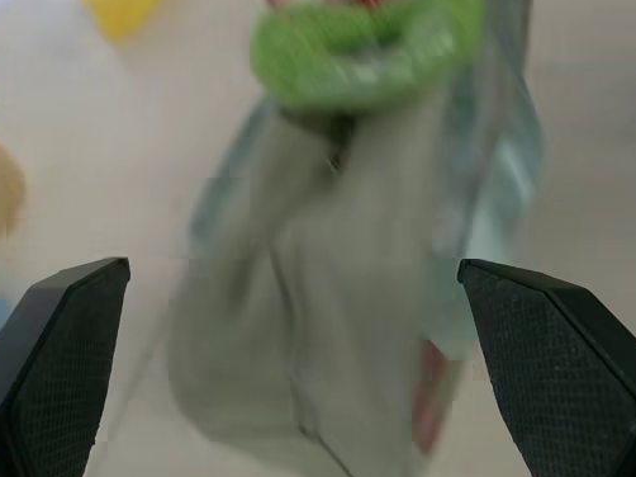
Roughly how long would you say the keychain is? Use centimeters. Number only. 7.1
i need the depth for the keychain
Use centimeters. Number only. 15.6
